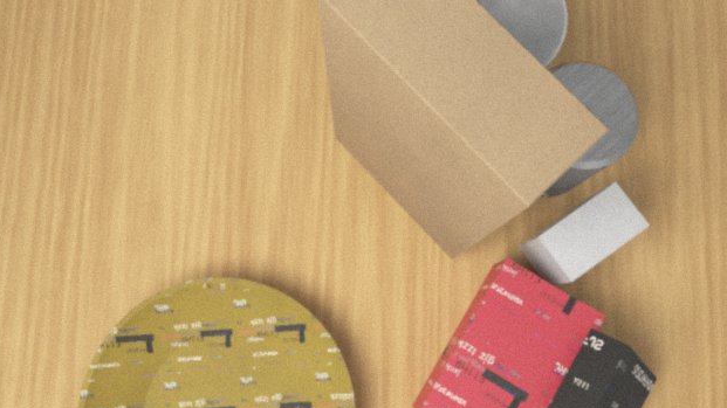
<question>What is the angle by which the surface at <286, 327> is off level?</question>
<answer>32°.</answer>
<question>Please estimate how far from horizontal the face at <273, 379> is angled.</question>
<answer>0°.</answer>
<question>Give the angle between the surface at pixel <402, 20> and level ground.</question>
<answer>0°.</answer>
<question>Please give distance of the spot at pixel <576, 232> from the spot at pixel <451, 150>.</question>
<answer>19.8 cm.</answer>
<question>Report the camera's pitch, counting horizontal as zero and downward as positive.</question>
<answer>80°.</answer>
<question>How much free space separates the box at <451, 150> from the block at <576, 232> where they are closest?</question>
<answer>2.8 cm.</answer>
